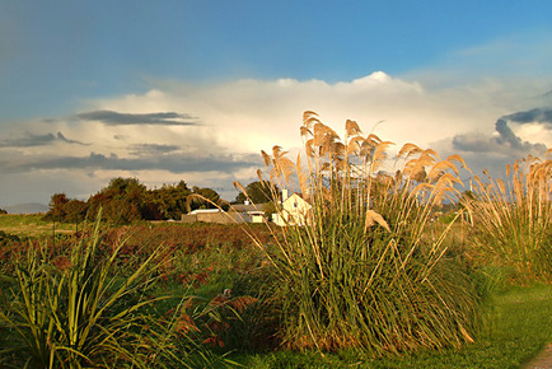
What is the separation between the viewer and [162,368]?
18.7ft

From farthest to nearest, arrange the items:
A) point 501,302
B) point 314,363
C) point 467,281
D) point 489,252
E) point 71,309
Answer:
point 489,252 > point 501,302 > point 467,281 > point 314,363 > point 71,309

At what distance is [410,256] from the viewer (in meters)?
7.85

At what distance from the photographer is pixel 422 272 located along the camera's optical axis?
7.65 metres

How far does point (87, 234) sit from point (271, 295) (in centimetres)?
231

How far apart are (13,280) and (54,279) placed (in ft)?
1.56

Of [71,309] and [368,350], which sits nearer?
[71,309]

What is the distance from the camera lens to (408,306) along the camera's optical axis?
7489 mm

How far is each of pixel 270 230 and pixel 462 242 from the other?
4.35 meters

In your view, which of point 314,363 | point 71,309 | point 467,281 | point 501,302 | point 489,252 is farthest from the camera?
point 489,252

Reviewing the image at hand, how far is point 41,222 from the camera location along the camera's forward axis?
93.3 feet

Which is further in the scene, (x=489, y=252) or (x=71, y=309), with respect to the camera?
(x=489, y=252)

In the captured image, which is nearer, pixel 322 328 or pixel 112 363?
pixel 112 363

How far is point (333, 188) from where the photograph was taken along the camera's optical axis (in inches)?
325

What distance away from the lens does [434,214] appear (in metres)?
9.07

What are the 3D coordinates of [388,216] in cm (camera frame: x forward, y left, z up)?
(828, -140, -40)

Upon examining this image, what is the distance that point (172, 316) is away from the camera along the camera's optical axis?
589 cm

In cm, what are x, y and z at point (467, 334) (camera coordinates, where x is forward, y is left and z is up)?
(794, -224, -176)

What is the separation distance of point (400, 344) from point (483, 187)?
31.5 ft

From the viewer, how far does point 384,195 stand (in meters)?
8.38

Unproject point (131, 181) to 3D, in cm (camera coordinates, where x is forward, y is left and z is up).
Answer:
(4559, 1044, 21)

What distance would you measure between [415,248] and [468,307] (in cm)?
95

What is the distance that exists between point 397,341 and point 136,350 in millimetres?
3272
